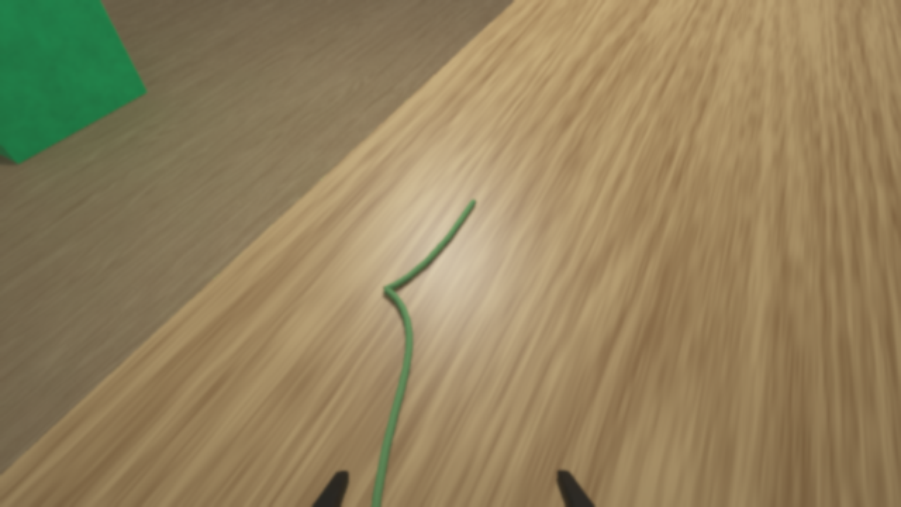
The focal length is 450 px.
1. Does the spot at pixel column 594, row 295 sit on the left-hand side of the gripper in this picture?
no
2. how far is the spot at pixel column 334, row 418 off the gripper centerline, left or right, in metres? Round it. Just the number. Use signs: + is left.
+0.05
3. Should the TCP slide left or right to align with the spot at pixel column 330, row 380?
left
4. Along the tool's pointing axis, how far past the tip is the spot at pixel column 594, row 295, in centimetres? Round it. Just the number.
10
